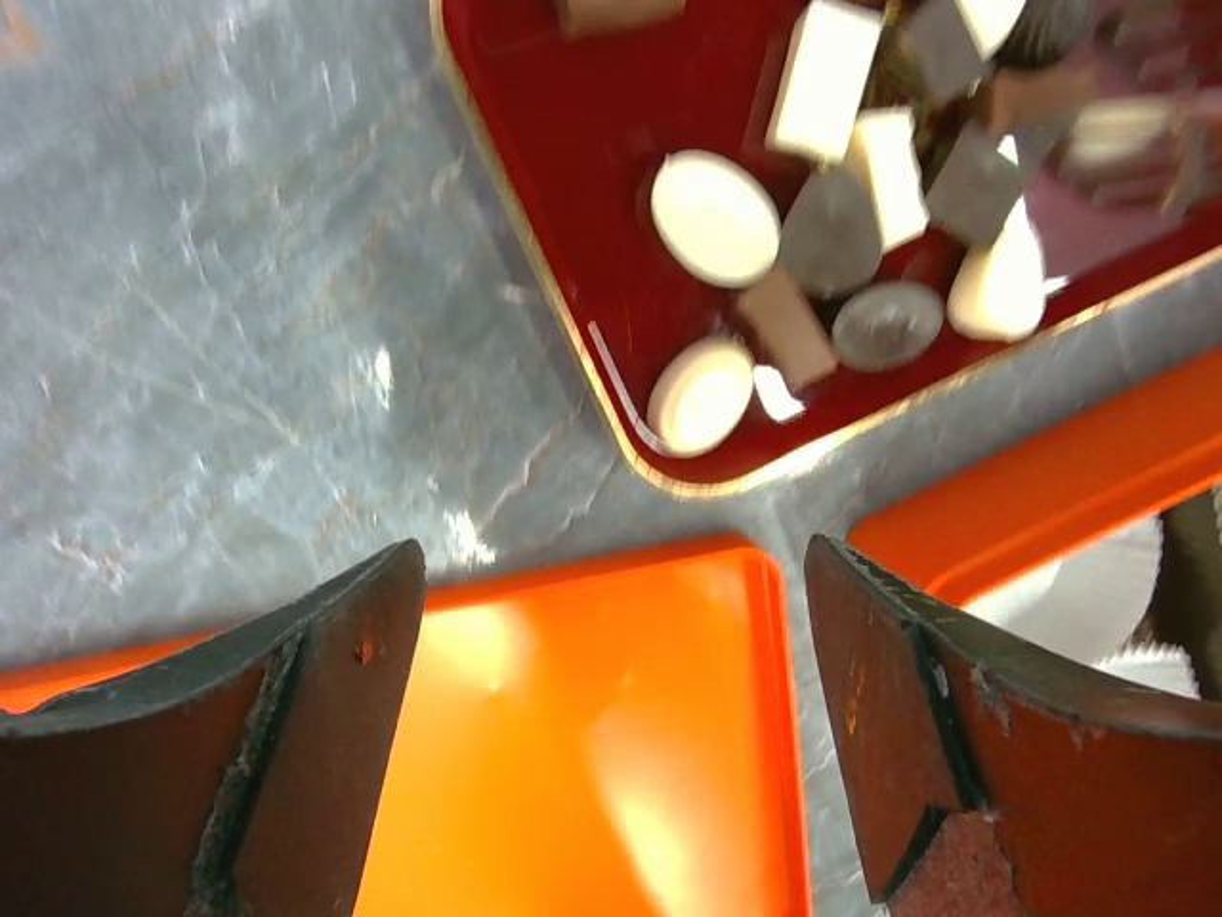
The physical width of the chocolate comes out to 1.6 in.
The z-distance from the camera to the chocolate is 8.2 in.
The orange lid sits 10.5 in from the camera.
